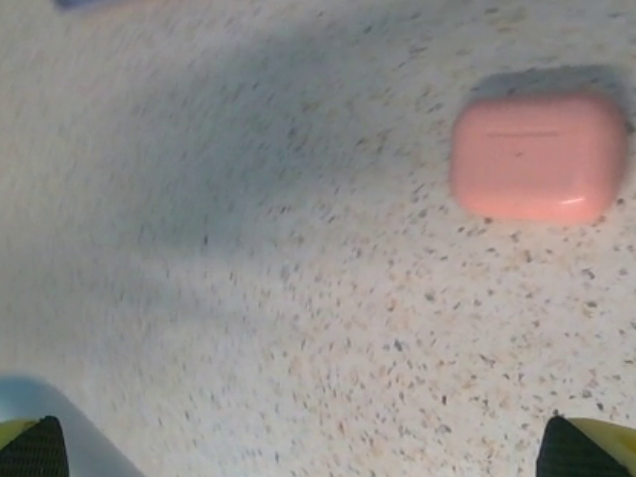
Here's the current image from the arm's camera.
- With pixel x increasing to the right, is the pink case at column 535, row 158's x-coordinate minus the image centre's x positive or negative?
= positive
- If this photo were rotated a quarter turn anticlockwise, which part would the pink case at column 535, row 158 end up in, bottom or top?
= top
